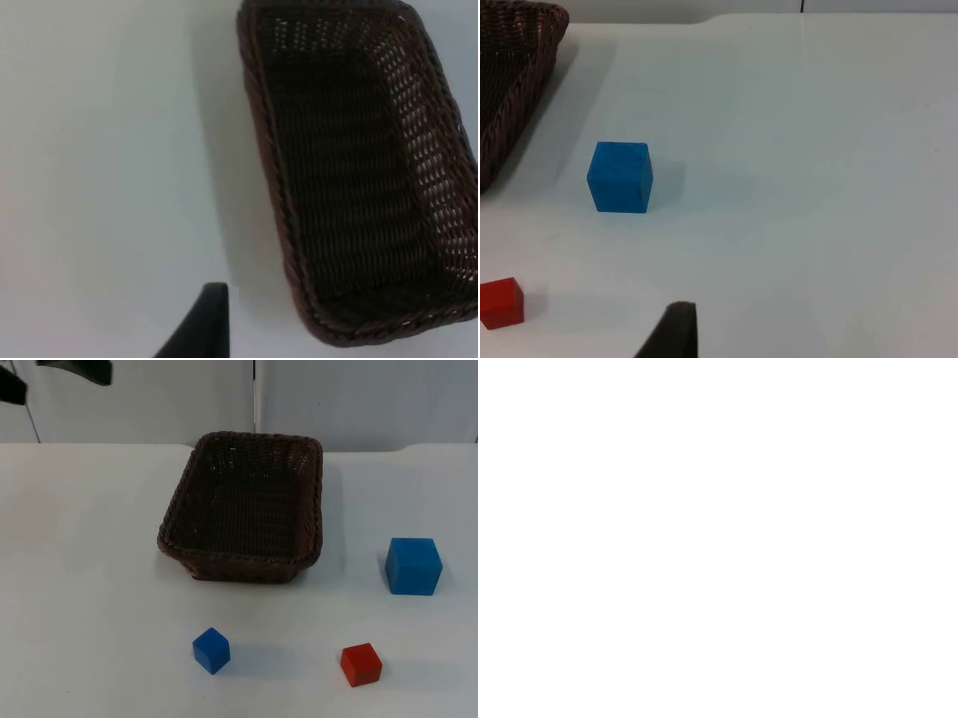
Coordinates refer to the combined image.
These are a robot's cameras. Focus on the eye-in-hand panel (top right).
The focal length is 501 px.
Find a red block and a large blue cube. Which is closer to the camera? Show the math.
Red block: at (501, 302), depth ≈ 40.5 cm
Large blue cube: at (621, 176), depth ≈ 46.4 cm
Compare the depths: 40.5 < 46.4
Closer to the camera: red block
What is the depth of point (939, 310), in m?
0.43
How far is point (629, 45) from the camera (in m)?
0.69
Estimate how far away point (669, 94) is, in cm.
61.9
